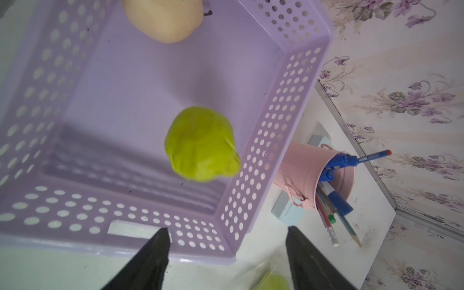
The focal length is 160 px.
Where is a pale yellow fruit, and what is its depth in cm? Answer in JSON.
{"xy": [163, 17], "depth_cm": 16.1}
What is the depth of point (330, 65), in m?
0.327
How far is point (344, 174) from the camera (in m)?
0.263
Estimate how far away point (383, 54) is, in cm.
26.1
